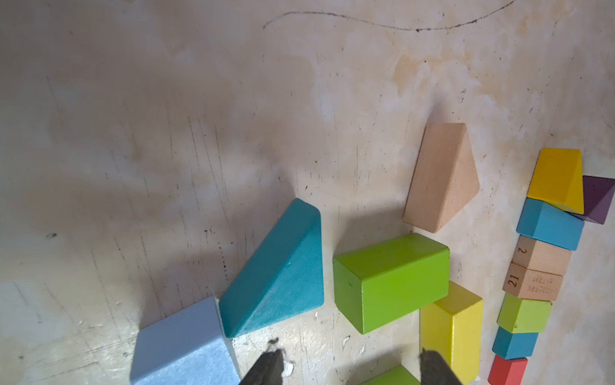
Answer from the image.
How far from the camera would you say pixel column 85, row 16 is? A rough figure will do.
108 mm
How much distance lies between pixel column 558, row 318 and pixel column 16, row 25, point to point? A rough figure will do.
459 mm
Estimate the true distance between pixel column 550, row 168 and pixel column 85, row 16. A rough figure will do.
295 mm
